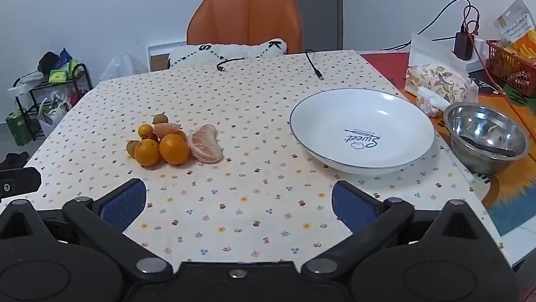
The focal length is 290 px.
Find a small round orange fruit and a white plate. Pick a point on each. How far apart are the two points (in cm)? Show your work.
Small round orange fruit: pixel (174, 149), depth ≈ 38.0 cm
White plate: pixel (362, 131), depth ≈ 40.5 cm
Gap across the image ≈ 27.1 cm
Depth gap = 40.5 - 38.0 = 2.5 cm
Straight-line distance = sqrt(gap across the image^2 + depth gap^2) = sqrt(27.1^2 + 2.5^2) = 27.2 cm
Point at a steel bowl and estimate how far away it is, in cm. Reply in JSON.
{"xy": [478, 123], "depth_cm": 33.4}
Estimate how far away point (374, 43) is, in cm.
149.1
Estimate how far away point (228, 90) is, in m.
0.598
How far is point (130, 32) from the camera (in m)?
1.875
